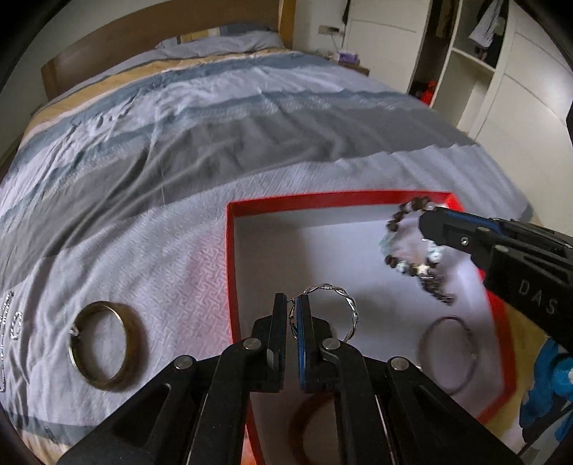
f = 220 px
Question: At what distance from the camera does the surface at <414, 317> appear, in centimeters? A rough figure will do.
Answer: 15 centimeters

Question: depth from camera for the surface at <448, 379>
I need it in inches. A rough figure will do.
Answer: 5 inches

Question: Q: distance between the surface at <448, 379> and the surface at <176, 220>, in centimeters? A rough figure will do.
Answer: 27 centimeters

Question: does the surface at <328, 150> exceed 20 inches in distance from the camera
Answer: no

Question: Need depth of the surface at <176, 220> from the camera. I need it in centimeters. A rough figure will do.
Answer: 18 centimeters

